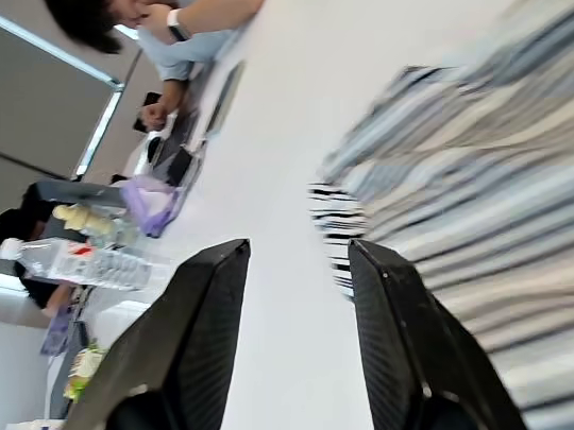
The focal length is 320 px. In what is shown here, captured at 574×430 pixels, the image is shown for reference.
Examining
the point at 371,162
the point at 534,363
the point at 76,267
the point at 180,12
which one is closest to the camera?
the point at 534,363

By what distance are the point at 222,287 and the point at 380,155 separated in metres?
0.21

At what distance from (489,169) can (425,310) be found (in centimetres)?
15.0

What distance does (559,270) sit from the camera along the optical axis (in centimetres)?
12.9

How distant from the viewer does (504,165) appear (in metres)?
0.17

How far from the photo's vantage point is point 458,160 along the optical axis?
0.20m

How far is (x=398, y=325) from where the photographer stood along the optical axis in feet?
0.19

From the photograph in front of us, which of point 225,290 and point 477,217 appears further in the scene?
point 477,217

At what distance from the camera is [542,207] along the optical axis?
0.14 meters

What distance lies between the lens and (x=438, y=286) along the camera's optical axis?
169mm

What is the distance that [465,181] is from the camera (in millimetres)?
184

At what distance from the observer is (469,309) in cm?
15.0

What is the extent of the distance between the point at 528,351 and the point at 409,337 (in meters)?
0.11

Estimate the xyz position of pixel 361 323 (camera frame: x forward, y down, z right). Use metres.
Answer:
(0.085, 0.030, 0.020)

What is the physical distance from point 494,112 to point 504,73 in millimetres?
27

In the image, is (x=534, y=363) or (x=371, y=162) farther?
(x=371, y=162)

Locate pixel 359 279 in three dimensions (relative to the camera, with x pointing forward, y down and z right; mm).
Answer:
(87, 18, 20)

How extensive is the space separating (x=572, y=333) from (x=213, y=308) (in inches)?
5.47

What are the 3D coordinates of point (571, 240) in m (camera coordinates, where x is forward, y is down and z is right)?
(0.130, 0.011, 0.122)

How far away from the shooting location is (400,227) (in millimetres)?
210

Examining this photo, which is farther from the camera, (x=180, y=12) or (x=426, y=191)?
(x=180, y=12)

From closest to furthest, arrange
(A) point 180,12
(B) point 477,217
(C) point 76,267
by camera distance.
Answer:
(B) point 477,217
(C) point 76,267
(A) point 180,12

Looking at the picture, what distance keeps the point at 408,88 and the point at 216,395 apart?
0.26 m
